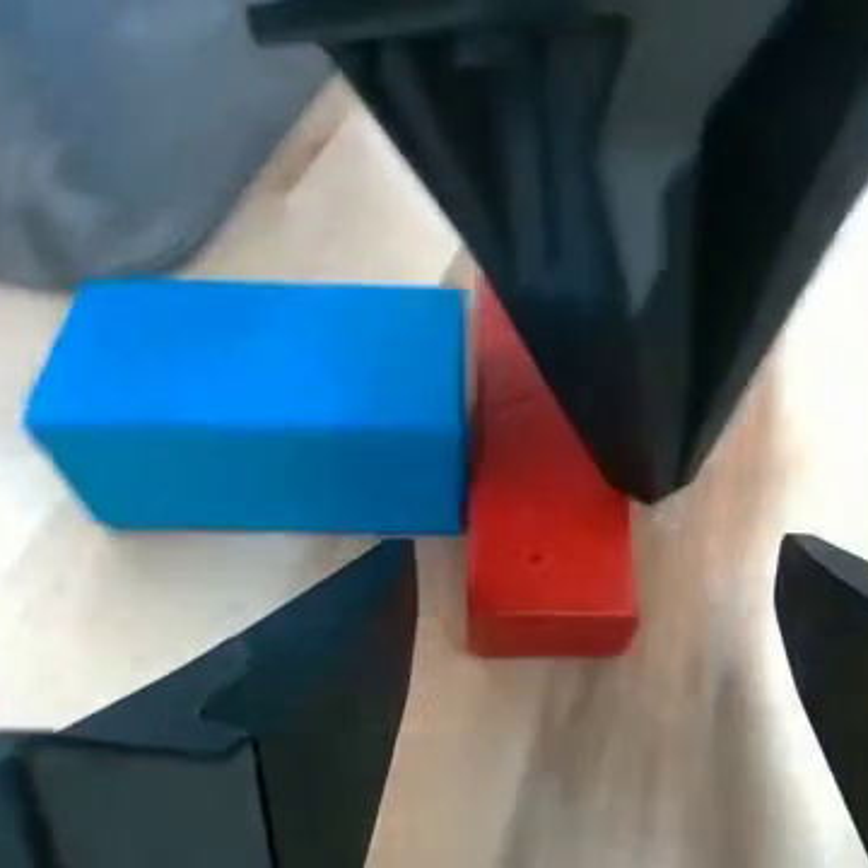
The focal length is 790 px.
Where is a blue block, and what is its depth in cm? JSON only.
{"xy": [244, 406], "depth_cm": 10.9}
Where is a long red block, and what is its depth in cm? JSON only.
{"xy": [550, 565], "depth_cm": 11.3}
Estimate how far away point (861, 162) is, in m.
0.090
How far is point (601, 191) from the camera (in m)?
0.081
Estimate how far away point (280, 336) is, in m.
0.116
